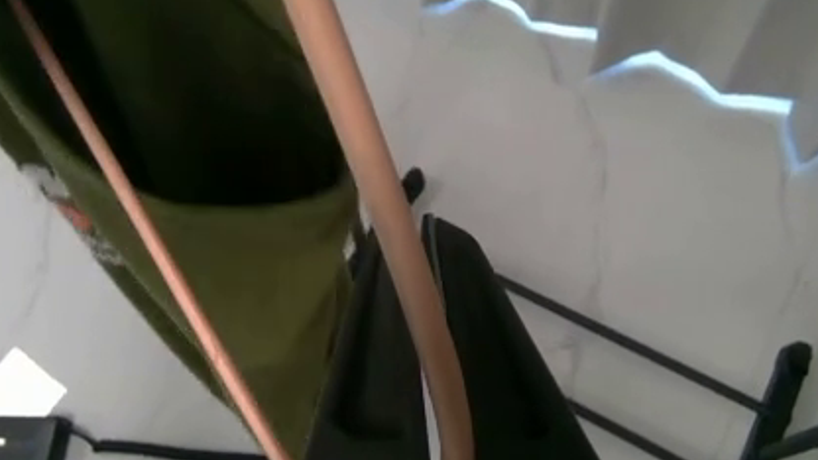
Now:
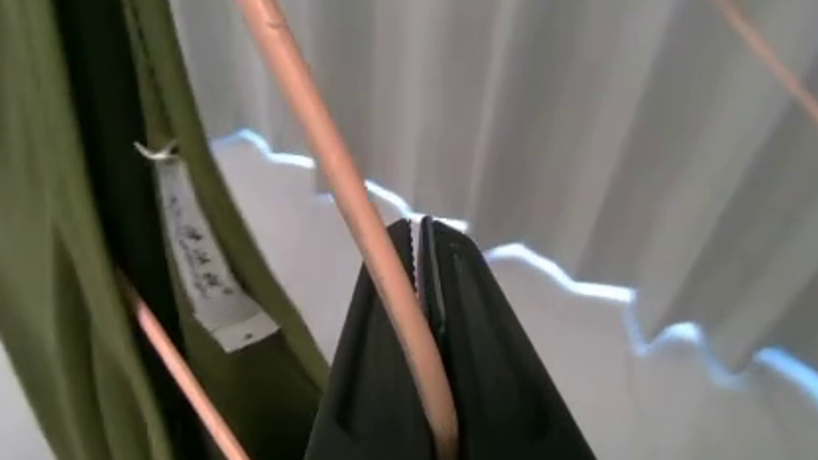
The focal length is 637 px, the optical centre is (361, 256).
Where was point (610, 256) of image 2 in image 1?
[768, 68]
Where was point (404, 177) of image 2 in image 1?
out of view
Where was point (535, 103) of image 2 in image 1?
out of view
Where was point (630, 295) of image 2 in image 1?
[788, 108]
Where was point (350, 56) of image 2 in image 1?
out of view
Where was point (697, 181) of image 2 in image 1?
out of view
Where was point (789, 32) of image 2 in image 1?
out of view
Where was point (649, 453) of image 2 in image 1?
[797, 282]
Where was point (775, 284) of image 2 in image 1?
out of view
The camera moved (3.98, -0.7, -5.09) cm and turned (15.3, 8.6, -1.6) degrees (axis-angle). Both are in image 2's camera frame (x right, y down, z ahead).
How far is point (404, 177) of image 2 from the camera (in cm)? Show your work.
In image 1: out of view, so can't triangulate
Depth ≈ 151.1 cm
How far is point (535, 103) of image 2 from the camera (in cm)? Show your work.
In image 1: out of view, so can't triangulate
Depth ≈ 117.9 cm
